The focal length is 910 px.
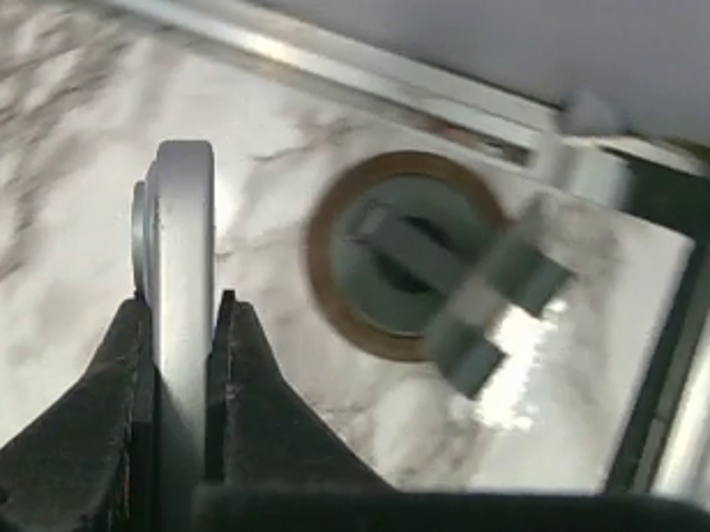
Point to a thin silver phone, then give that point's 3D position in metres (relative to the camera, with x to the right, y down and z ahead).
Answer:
[180,208], at (-0.022, -0.007, 0.115)

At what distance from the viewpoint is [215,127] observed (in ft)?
1.346

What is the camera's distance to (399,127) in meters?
0.419

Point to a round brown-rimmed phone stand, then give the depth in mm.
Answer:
[423,254], 393 mm

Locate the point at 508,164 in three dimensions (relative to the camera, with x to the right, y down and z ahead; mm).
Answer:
(71, -48, 435)

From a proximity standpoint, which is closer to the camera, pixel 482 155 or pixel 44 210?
pixel 44 210

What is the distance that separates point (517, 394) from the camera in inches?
16.38

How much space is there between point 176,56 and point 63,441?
1.141 feet

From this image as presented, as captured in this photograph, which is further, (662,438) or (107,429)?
(662,438)

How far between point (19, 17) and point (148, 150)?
0.297 feet

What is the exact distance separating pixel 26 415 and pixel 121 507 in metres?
0.358

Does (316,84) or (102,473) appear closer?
(102,473)

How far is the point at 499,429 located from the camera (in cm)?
41.5

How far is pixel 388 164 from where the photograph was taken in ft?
1.354

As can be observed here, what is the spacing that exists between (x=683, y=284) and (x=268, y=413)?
0.366 metres

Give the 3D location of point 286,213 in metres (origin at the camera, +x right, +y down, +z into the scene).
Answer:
(-0.031, -0.024, 0.411)

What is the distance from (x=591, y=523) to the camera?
35mm

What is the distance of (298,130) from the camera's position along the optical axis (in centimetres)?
41.3

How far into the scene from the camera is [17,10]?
1.331 feet
